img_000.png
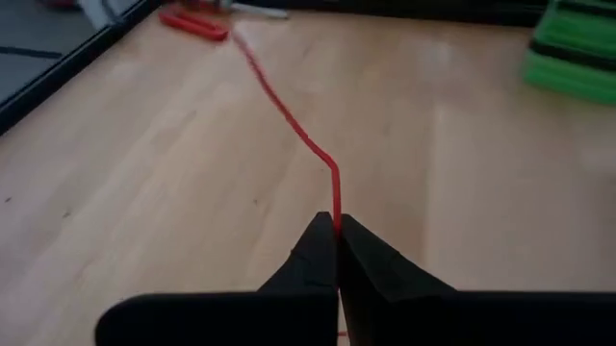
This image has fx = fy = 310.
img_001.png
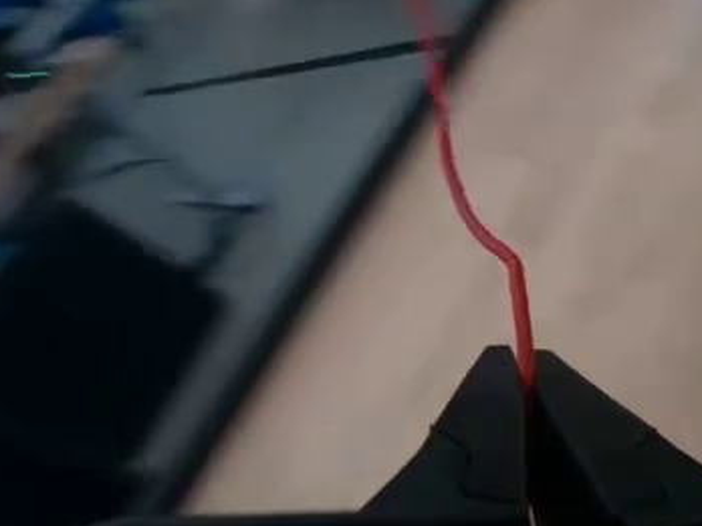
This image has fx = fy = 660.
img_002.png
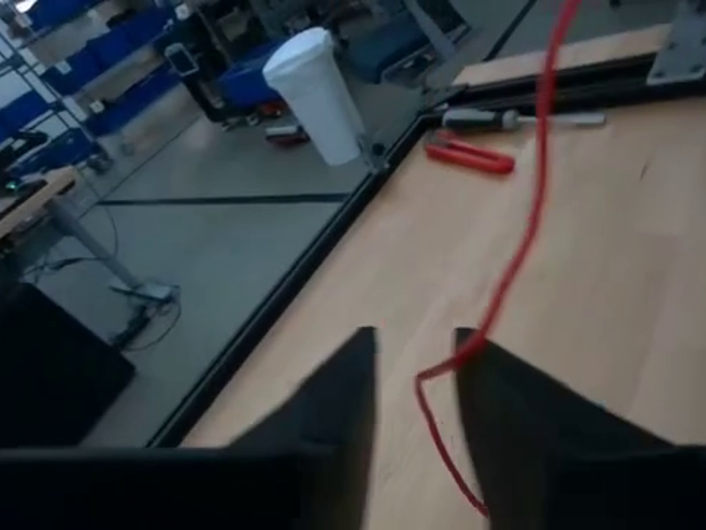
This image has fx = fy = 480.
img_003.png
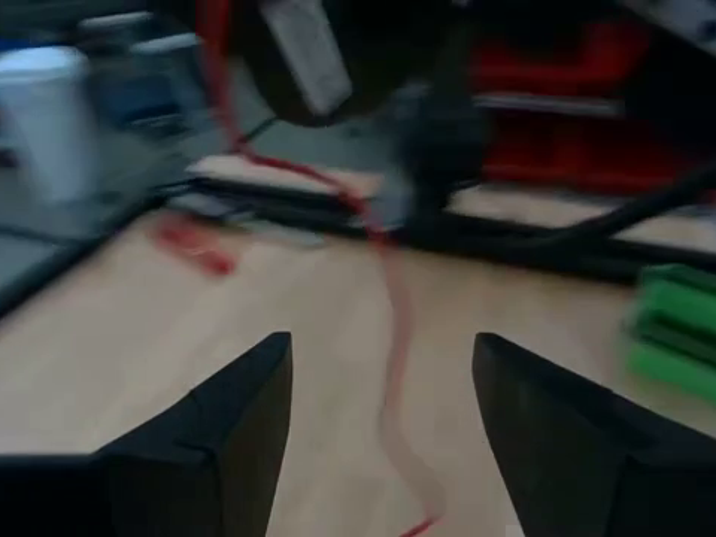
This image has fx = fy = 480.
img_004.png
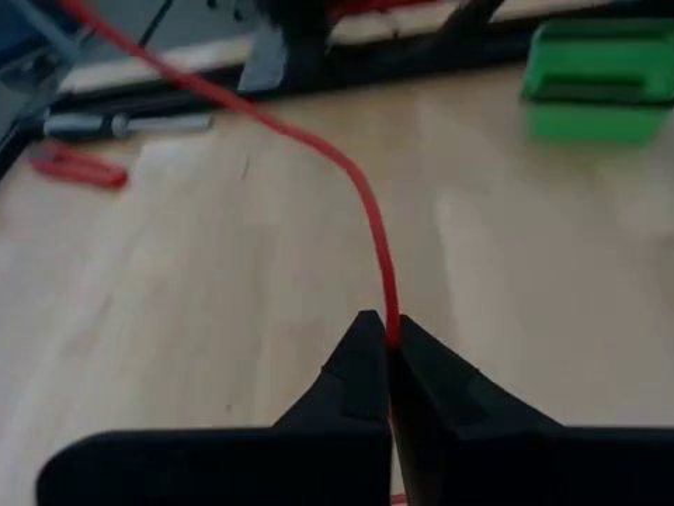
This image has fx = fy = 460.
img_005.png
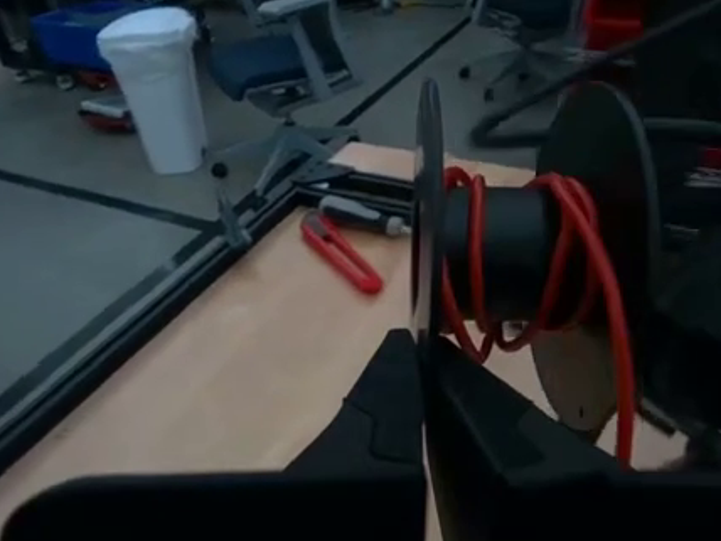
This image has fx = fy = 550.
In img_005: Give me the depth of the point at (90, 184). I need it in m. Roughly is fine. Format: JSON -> {"result_m": 2.51}
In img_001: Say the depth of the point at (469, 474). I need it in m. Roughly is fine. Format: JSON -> {"result_m": 0.06}
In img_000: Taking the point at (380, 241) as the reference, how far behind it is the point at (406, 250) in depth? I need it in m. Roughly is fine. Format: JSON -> {"result_m": 0.16}
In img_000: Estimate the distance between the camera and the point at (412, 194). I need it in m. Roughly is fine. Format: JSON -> {"result_m": 0.27}
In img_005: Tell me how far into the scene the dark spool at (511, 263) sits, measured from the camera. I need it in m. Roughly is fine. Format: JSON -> {"result_m": 0.12}
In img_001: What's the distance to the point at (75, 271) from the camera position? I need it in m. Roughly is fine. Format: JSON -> {"result_m": 2.00}
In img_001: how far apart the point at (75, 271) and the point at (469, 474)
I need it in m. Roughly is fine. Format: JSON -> {"result_m": 2.08}
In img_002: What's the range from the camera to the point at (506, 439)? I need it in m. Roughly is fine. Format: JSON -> {"result_m": 0.07}
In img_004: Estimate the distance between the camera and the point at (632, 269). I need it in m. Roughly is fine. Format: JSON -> {"result_m": 0.29}
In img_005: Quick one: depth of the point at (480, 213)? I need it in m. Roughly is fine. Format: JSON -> {"result_m": 0.12}
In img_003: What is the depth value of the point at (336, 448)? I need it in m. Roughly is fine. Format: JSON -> {"result_m": 0.35}
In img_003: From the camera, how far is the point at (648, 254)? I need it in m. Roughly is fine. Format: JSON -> {"result_m": 0.54}
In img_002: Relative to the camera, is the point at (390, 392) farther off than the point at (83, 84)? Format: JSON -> {"result": false}
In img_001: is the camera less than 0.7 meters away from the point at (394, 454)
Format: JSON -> {"result": true}
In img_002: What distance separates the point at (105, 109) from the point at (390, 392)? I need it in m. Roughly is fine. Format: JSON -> {"result_m": 5.60}
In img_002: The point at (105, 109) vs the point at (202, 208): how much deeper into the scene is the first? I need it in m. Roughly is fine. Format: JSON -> {"result_m": 1.83}
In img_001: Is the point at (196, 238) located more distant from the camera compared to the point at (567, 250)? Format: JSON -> {"result": true}
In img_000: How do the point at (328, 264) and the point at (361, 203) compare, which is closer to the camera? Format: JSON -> {"result": "point at (328, 264)"}
